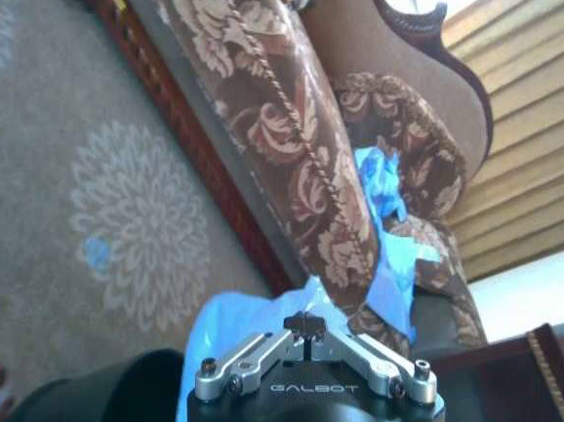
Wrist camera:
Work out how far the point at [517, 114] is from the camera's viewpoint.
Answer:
230 cm
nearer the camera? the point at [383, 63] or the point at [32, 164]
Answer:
the point at [32, 164]
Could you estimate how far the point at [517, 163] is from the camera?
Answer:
247 cm
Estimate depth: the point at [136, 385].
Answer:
56 cm
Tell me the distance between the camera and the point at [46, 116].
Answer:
70 cm
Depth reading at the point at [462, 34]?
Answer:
211 cm
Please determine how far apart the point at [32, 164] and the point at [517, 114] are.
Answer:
283 cm
